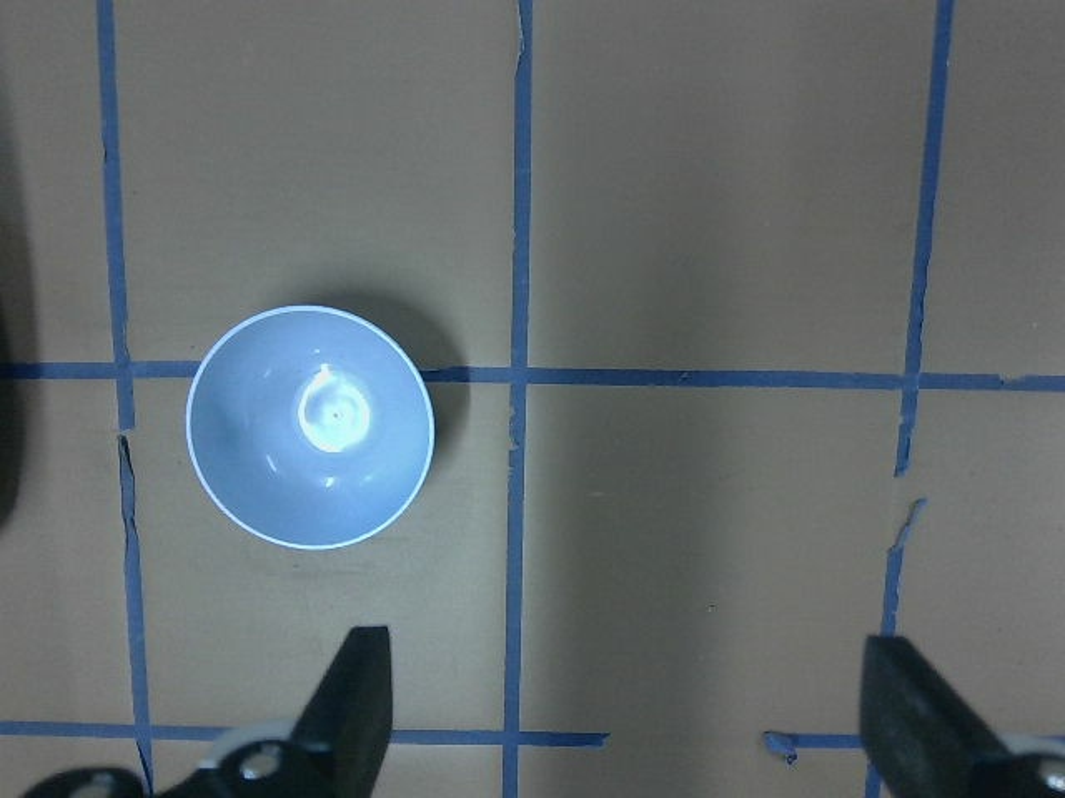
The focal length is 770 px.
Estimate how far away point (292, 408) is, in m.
0.470
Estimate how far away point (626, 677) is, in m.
0.498
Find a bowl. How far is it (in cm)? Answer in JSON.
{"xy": [308, 411], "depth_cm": 47.1}
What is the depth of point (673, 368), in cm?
46.9
